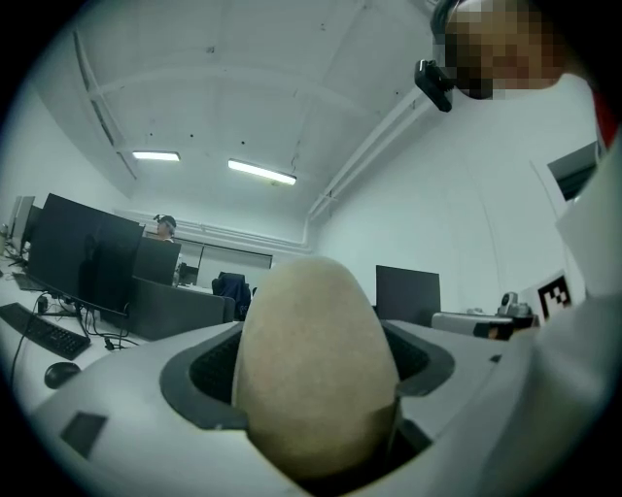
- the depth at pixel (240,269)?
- approximately 3.31 m
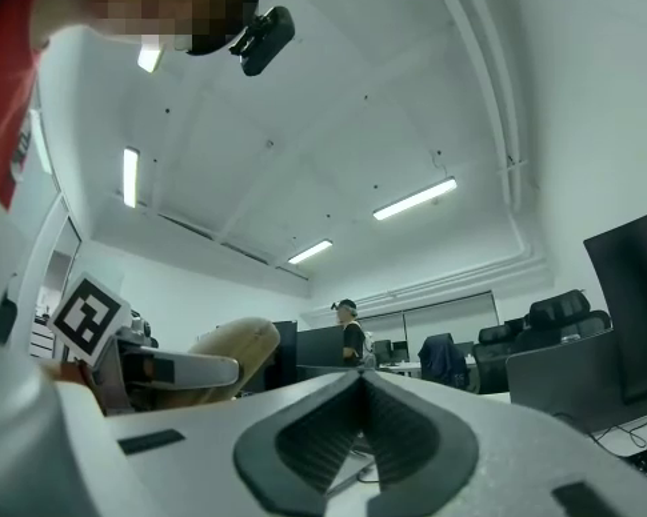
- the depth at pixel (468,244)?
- approximately 2.91 m
